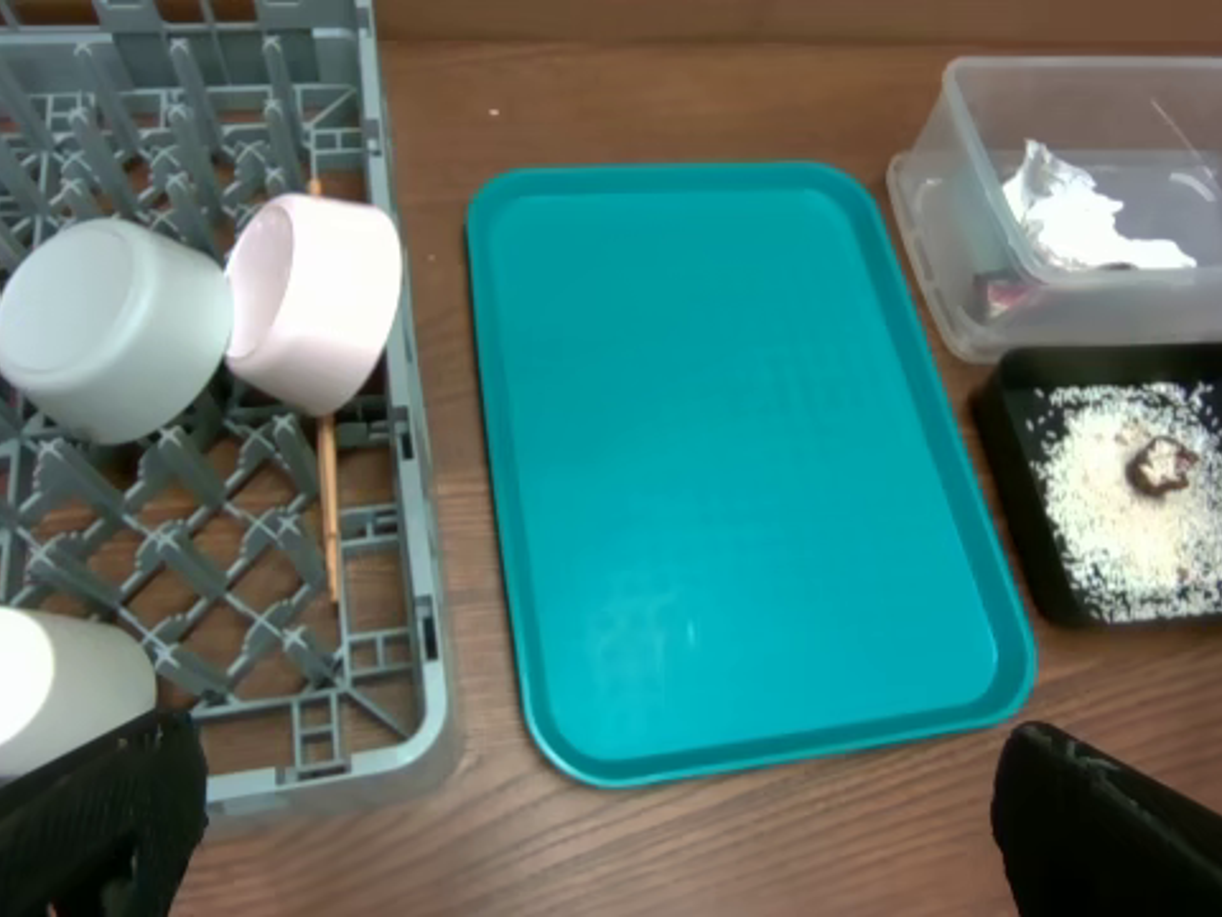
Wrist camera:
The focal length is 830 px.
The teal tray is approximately 302 mm in width.
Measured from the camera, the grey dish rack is 559 mm away.
